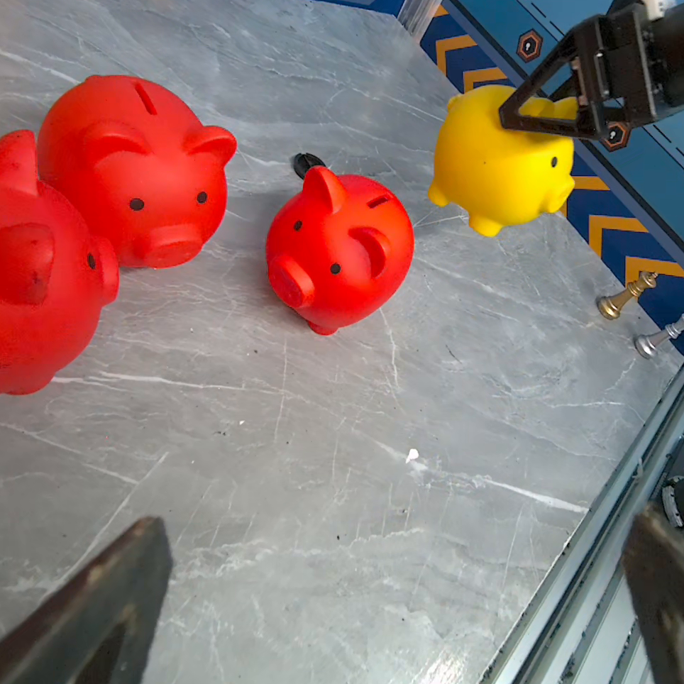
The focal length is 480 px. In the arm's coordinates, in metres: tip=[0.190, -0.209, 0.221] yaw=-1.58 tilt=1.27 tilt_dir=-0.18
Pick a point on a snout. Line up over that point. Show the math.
Snout: pixel (168, 245)
Spot straight below the gripper: (186, 667)
Error right in the picture ≈ -0.077 m
Error up in the picture ≈ 0.180 m
Picture right, in the arm's axes = (cos(yaw), sin(yaw)) = (cos(-1.58), sin(-1.58)) = (-0.009, -1.000)
Picture up, in the arm's axes = (-sin(yaw), cos(yaw)) = (1.000, -0.009)
Move = error right × picture right + error up × picture up = -0.077 × (-0.009, -1.000) + 0.180 × (1.000, -0.009) = (0.181, 0.075) m
Target = tip + move = (0.190, -0.209) + (0.181, 0.075) = (0.371, -0.134) m
Distance to move = √(0.181² + 0.075²) = 0.196 m
Lined up to begin with (within 0.02 m)? 0.196 ≥ 0.02, so no
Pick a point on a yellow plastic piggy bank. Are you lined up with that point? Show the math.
Yellow plastic piggy bank: pixel (504, 174)
Spot straight below the gripper: (186, 667)
Error right in the picture ≈ 0.122 m
Error up in the picture ≈ 0.271 m
Picture right, in the arm's axes = (cos(yaw), sin(yaw)) = (cos(-1.58), sin(-1.58)) = (-0.009, -1.000)
Picture up, in the arm's axes = (-sin(yaw), cos(yaw)) = (1.000, -0.009)
Move = error right × picture right + error up × picture up = 0.122 × (-0.009, -1.000) + 0.271 × (1.000, -0.009) = (0.270, -0.124) m
Target = tip + move = (0.190, -0.209) + (0.270, -0.124) = (0.460, -0.333) m
Distance to move = √(0.270² + (-0.124)²) = 0.297 m
Lined up (within 0.02 m)? 0.297 ≥ 0.02, so no
